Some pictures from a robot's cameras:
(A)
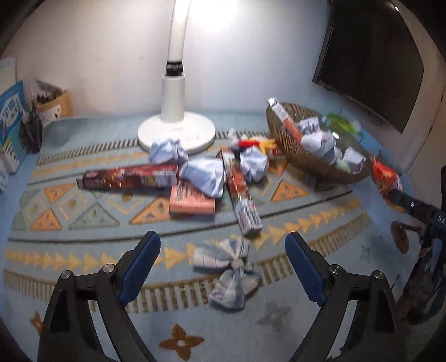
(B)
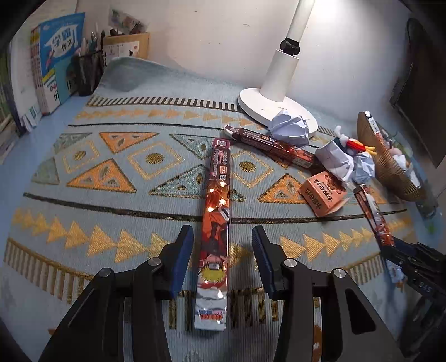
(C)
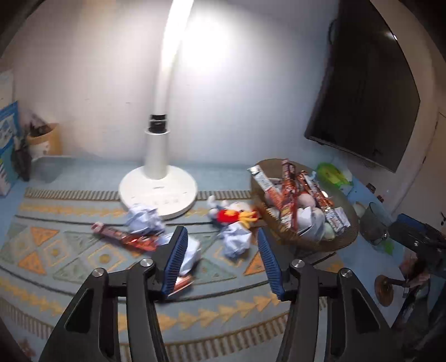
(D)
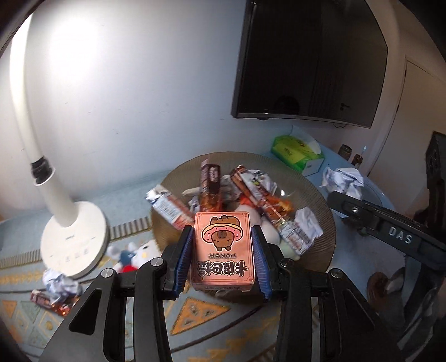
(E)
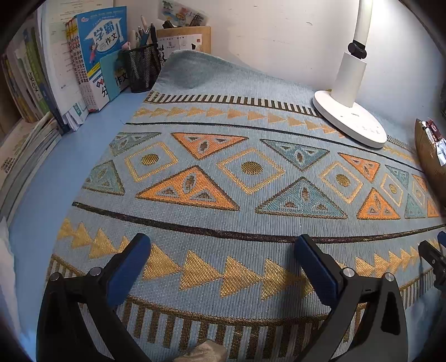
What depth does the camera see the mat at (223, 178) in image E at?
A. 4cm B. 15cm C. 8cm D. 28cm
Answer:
B
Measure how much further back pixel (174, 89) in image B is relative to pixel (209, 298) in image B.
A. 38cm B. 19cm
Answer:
B
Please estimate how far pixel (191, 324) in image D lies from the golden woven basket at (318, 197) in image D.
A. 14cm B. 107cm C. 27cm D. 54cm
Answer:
C
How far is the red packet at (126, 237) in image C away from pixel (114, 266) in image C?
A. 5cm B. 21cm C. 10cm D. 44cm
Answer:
A
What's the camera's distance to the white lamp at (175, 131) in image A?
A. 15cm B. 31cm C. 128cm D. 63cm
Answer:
B
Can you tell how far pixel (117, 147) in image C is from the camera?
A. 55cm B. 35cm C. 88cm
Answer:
B
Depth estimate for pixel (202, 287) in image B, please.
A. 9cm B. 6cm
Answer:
A
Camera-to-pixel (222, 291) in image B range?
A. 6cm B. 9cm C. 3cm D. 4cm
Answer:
B
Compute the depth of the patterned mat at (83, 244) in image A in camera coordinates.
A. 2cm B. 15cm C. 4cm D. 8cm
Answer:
B
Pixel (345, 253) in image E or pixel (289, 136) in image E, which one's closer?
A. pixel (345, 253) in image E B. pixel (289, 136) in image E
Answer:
A
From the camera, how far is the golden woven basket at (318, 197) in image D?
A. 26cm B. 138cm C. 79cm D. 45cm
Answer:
A
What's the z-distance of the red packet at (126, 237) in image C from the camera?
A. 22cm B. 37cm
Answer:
A
